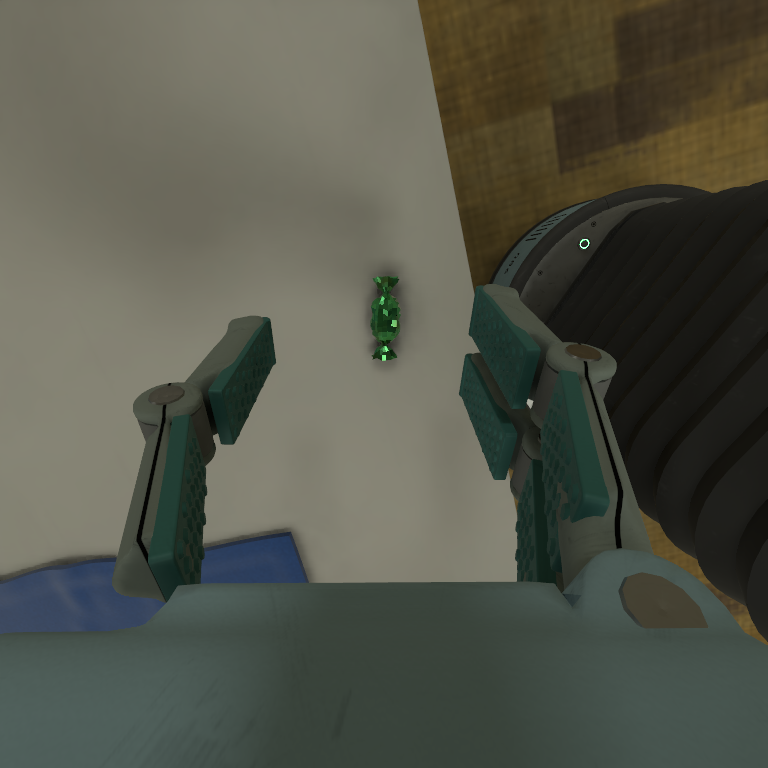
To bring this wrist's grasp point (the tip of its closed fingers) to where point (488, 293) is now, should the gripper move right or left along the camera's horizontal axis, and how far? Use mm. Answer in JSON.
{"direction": "right", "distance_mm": 38}

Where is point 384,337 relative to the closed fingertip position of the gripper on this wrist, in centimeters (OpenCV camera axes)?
(0.5, -1.8, 8.0)

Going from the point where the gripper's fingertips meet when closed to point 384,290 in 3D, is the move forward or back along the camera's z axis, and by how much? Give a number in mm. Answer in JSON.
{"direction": "forward", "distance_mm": 76}

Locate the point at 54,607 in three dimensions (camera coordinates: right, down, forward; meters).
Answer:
(-0.245, 0.166, 0.289)

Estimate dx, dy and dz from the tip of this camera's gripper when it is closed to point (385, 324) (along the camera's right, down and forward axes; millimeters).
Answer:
(5, -24, 77)

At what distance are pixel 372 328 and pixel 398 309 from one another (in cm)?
1.8

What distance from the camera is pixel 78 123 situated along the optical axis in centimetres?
19.6

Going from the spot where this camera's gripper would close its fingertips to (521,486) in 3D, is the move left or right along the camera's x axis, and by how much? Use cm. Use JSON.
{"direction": "right", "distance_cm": 4.2}

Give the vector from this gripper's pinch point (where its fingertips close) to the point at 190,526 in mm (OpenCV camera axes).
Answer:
(-30, 33, -60)

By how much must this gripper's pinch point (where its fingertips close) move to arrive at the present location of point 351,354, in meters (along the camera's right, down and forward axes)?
(-0.014, -0.010, 0.095)

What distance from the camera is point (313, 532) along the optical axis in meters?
0.26

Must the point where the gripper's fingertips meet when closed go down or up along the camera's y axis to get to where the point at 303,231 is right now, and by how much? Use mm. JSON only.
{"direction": "up", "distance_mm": 73}

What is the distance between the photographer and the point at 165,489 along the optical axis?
69 mm

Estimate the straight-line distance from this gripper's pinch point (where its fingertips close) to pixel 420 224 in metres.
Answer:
0.11

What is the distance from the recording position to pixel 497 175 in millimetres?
860

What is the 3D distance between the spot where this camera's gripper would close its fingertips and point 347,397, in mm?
106

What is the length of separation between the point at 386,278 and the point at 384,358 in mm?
43

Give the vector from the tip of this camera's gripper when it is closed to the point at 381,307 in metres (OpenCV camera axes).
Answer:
(0.003, -0.033, 0.075)

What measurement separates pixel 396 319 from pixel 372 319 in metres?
0.01

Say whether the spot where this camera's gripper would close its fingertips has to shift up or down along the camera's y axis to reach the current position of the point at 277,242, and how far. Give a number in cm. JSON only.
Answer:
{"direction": "up", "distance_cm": 6.8}
